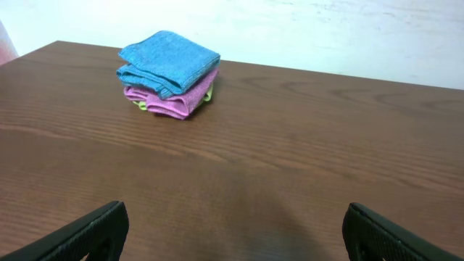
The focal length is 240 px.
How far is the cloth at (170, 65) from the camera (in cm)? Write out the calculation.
True size ≈ 13.0 cm
Edges: (123, 48), (199, 77)
Apparent size = √((199 − 123)² + (77 − 48)²) = 81 px
Distance = focal length × true size ÷ apparent size = 240 × 13.0 ÷ 81 = 38.5 cm
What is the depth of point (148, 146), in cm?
34.2
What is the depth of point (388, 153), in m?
0.368
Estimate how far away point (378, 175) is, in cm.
32.9
